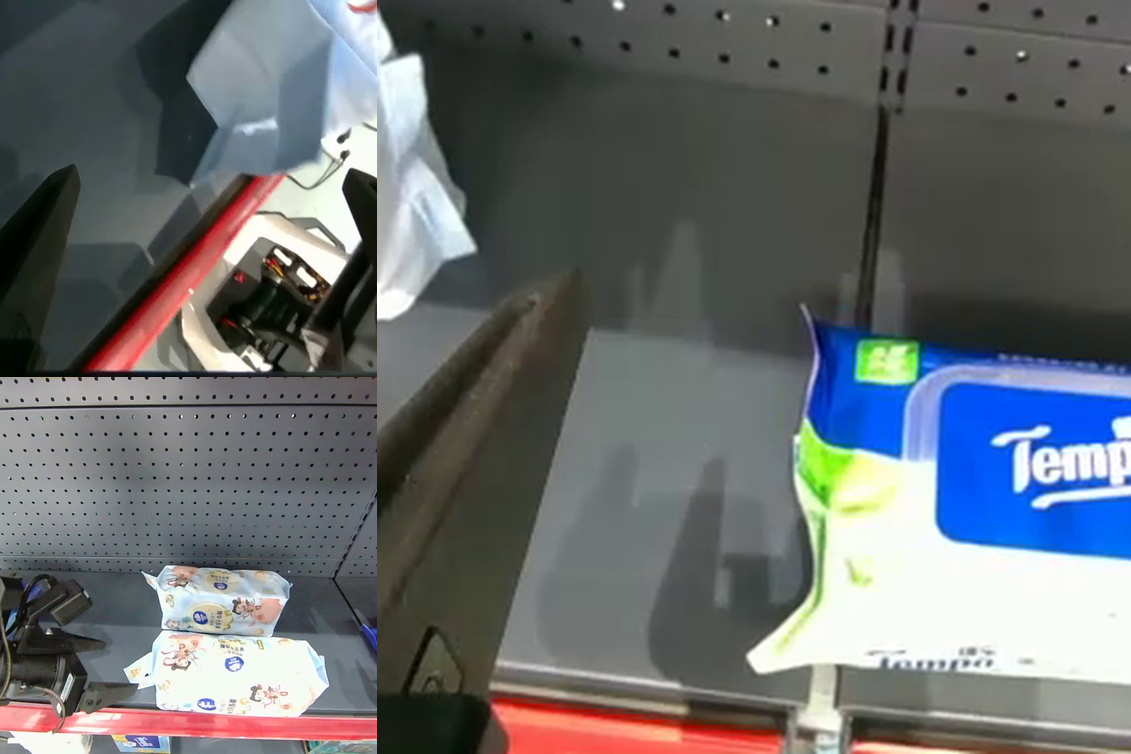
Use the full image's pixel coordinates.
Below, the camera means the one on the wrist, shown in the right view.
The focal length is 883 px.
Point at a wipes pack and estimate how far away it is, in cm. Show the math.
Pixel: (1092, 510)
Edge pixels: (1078, 681), (1115, 367)
Apparent size = √((1115 - 1078)² + (681 - 367)²) = 316 px
True size ≈ 10.4 cm
Distance = focal length · true size / apparent size = 883 · 10.4 / 316 = 29.1 cm
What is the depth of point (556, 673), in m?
0.283
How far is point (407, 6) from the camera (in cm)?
43.5
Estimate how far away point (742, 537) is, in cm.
31.3
